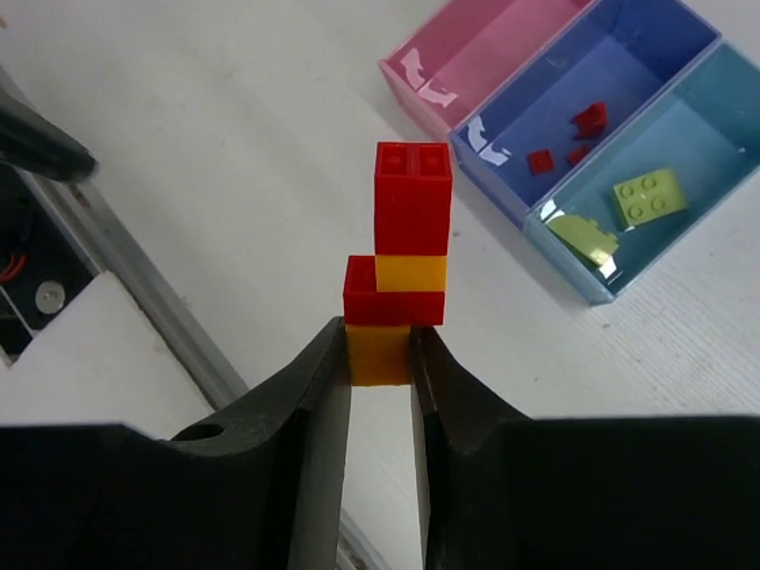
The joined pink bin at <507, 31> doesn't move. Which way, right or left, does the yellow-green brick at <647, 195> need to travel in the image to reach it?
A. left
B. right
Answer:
A.
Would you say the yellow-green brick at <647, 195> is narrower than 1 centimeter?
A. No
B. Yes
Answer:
A.
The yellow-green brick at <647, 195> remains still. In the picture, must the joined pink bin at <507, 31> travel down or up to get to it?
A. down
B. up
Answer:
A.
